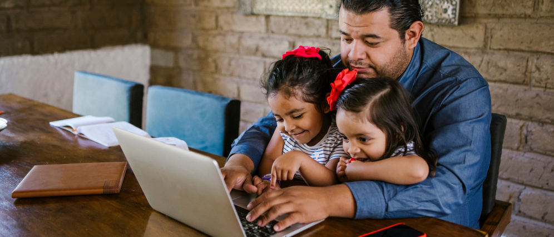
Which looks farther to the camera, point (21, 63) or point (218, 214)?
point (21, 63)

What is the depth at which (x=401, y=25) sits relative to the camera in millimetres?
1276

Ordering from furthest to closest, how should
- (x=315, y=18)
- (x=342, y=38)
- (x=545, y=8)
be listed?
(x=315, y=18) > (x=545, y=8) > (x=342, y=38)

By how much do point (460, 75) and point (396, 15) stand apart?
248mm

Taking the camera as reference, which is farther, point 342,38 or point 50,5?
point 50,5

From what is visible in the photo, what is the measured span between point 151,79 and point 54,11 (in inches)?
33.5

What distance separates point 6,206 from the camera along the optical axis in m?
1.04

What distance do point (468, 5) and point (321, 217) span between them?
1463mm

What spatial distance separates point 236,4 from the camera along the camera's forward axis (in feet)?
9.10

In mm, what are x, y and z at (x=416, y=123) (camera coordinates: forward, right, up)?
(1141, 367, -14)

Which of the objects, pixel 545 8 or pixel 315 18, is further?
pixel 315 18

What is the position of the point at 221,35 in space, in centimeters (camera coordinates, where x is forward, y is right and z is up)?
(290, -37, 56)

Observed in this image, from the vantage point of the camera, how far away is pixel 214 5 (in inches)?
114

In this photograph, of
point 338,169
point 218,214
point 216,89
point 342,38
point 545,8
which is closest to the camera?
point 218,214

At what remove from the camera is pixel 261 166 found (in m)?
1.37

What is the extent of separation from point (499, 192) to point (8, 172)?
197cm

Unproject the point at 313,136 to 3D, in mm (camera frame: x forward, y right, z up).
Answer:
(1309, 111, -53)

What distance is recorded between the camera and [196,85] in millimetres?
3141

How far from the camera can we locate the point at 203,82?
3.10 m

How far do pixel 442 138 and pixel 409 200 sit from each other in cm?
22

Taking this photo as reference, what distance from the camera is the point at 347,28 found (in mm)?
1271

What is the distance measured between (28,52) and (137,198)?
2075 millimetres

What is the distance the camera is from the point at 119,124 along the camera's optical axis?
172 cm
